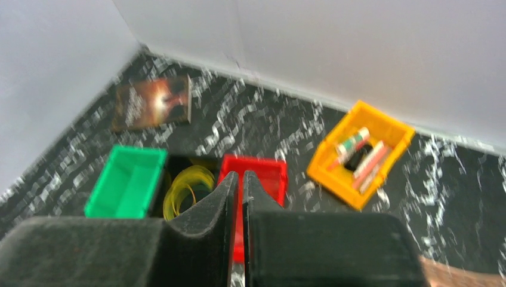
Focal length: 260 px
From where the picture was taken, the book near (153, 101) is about 27.1in away.
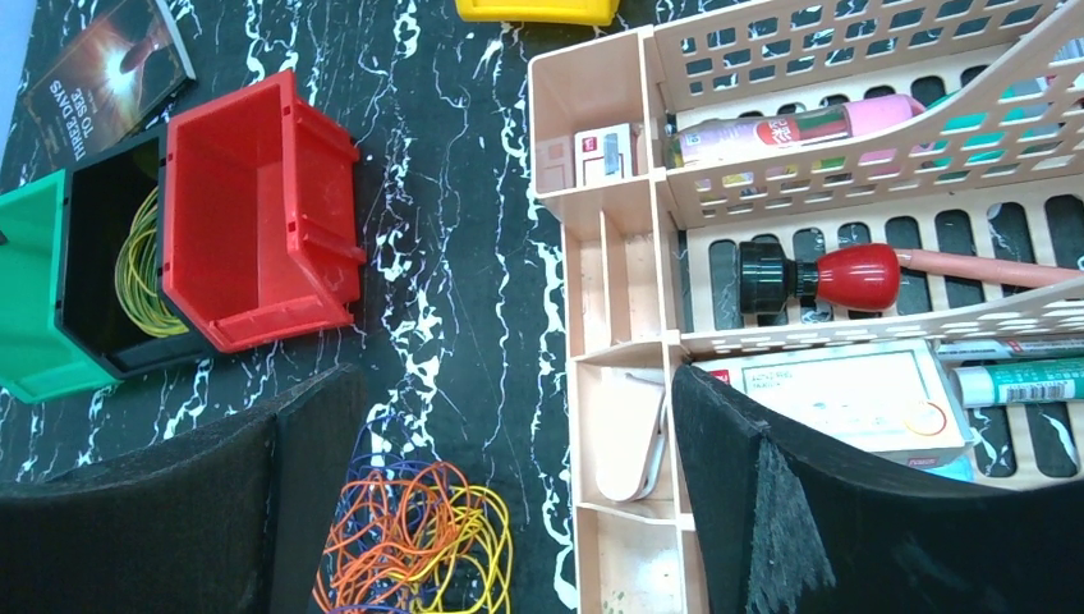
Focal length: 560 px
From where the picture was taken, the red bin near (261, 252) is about 18.5in away.
